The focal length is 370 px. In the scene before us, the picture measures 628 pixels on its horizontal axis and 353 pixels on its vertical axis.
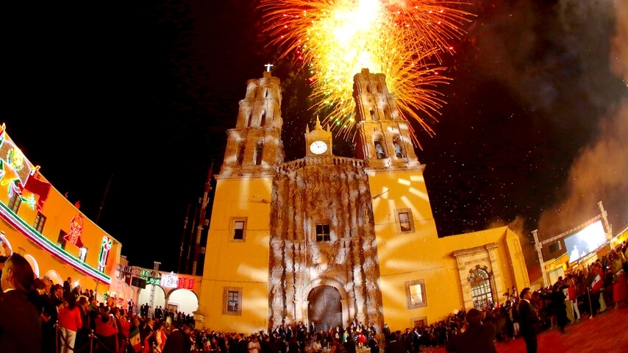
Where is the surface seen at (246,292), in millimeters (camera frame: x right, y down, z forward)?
(-4151, 7145, 23094)

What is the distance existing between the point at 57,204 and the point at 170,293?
38.8 feet

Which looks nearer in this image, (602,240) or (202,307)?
(202,307)

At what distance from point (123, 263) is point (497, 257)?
26.1 metres

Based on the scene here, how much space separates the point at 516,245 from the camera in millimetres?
24250

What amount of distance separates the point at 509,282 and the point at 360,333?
1058 cm

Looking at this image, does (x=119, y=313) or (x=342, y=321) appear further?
(x=342, y=321)

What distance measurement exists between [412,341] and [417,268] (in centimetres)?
562

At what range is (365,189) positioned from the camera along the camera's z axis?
88.7 ft

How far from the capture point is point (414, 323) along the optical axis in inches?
878

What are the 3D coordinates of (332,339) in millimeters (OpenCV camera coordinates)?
(931, 8417, 19344)

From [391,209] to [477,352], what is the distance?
2193cm

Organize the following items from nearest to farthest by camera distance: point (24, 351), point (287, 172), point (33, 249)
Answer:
point (24, 351) < point (33, 249) < point (287, 172)

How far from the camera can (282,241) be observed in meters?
24.9

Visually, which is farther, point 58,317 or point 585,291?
point 585,291

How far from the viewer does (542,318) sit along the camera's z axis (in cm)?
1222

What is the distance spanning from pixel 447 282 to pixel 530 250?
16.0m

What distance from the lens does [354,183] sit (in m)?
27.4

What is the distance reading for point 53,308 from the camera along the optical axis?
7.22 metres

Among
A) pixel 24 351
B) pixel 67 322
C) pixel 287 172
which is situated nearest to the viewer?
pixel 24 351

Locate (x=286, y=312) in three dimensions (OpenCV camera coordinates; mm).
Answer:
(-1682, 8318, 22828)

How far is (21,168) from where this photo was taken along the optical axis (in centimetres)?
1566

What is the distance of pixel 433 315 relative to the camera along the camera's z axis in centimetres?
2261
